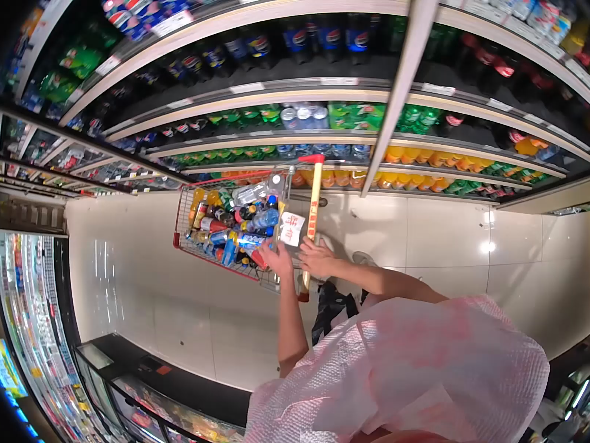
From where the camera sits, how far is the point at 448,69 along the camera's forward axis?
0.45 meters

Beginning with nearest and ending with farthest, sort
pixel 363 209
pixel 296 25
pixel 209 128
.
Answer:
pixel 296 25, pixel 209 128, pixel 363 209

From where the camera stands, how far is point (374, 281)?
1.639 feet

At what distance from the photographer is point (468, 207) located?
1407mm

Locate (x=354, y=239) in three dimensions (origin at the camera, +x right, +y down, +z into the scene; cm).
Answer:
(43.3, 13.2, 161.8)

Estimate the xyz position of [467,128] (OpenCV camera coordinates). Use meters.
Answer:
(0.714, -0.395, 0.685)

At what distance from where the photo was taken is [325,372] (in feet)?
0.96

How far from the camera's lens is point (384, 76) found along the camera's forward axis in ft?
1.72

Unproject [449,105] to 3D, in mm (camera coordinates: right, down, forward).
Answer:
(417, -322, 452)

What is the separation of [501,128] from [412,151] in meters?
0.48

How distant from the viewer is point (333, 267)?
2.080 ft

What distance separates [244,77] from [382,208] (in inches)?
52.52

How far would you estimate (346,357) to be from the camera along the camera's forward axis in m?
0.31

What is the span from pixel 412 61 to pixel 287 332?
67.5 centimetres

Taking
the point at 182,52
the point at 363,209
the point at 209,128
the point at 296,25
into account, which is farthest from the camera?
the point at 363,209

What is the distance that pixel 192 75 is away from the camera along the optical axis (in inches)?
22.57

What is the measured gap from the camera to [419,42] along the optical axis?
24.2 cm

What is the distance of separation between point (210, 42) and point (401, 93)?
1.707 ft

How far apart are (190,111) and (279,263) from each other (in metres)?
0.64

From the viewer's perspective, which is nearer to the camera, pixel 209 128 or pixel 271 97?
pixel 271 97

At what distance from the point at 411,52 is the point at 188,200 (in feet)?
4.28

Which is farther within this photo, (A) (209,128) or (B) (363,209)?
(B) (363,209)
